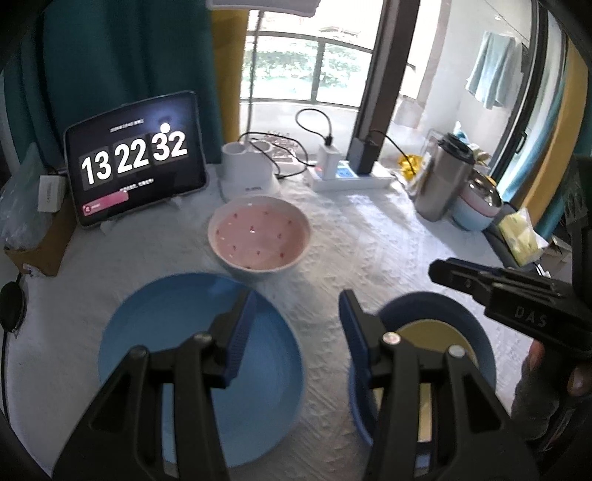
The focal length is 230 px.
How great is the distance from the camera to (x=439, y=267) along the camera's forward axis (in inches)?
5.90

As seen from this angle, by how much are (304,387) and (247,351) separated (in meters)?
0.067

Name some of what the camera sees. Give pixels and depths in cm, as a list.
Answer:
- light blue plate (259, 382): 18.0 cm
- dark blue plate (477, 333): 15.9 cm
- pink bowl (258, 236): 30.4 cm

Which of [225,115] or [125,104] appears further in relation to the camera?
[225,115]

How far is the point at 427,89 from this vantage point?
1.551m

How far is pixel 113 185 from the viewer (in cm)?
26.4

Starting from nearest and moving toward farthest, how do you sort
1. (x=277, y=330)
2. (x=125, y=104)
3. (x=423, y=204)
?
1. (x=277, y=330)
2. (x=125, y=104)
3. (x=423, y=204)

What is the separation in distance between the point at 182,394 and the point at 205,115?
391 millimetres

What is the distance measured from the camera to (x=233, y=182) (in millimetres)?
366

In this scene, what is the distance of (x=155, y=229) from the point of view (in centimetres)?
29.2

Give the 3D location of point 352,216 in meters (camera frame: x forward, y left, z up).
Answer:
(0.374, -0.097, 0.038)

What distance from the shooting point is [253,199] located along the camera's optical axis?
0.288 meters

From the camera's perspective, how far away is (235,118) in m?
0.355

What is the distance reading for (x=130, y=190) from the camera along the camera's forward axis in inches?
11.17

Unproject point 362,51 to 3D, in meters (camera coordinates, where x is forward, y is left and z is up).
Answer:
(1.412, -0.593, 1.642)

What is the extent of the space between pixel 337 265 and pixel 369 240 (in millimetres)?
79

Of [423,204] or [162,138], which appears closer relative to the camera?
[162,138]

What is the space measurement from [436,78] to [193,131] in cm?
233.6
